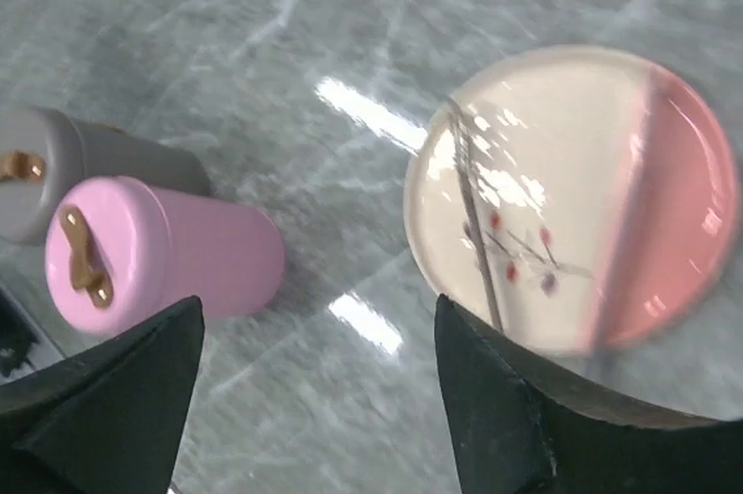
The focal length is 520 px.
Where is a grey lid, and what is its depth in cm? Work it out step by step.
Position in the image: (17, 208)
Edge pixels: (11, 239), (54, 110)
Span in pixels = √((54 − 11)² + (239 − 110)²) = 136 px
Physical span ≈ 10.1 cm
Depth = focal length × physical span ÷ span in pixels = 520 × 10.1 ÷ 136 = 38.6 cm
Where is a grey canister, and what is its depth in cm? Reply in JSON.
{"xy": [52, 150], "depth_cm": 36.5}
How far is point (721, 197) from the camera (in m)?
0.309
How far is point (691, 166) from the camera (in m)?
0.319
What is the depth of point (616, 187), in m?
0.340
